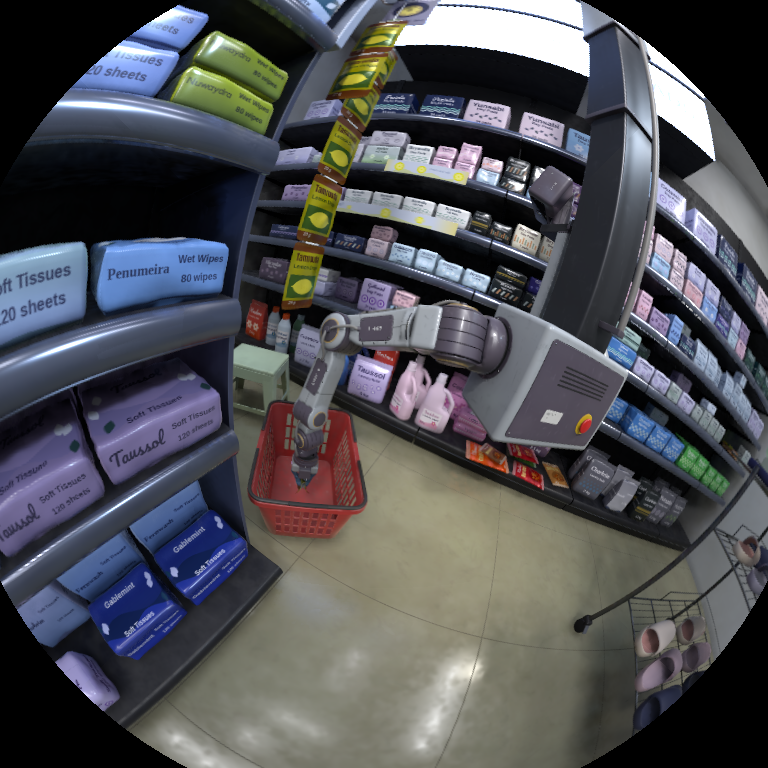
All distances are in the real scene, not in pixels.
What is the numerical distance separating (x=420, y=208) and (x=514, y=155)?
60.3 cm

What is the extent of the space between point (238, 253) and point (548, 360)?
0.43m

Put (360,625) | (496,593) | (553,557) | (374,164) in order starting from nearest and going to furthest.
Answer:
(360,625)
(496,593)
(553,557)
(374,164)

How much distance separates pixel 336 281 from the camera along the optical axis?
1.29m

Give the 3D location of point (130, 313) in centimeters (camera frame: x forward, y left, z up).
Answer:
(14.6, 22.4, 6.2)

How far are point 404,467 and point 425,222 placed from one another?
41.02 inches

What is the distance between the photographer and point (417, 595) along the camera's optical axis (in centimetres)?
58.1

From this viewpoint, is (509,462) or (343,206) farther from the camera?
(509,462)

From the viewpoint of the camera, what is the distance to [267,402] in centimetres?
98.3

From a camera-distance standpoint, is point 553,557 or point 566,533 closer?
point 553,557

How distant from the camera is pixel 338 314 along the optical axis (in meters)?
0.53

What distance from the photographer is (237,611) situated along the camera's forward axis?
328 millimetres

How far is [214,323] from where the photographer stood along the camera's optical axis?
0.22 metres

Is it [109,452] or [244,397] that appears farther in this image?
[244,397]

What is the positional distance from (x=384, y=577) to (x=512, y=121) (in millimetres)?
2286

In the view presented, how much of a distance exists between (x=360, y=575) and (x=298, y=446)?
0.42m

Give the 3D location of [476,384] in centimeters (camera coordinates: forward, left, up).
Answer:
(47.0, -17.5, -0.1)

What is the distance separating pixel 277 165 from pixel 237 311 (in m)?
1.51

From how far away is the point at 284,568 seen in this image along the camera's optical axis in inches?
21.86

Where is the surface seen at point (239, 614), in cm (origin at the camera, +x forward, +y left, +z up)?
(32.7, 30.0, -47.9)

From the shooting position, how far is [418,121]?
2.527 feet

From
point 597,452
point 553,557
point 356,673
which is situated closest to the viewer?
point 356,673

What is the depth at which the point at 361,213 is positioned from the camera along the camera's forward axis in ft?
3.25
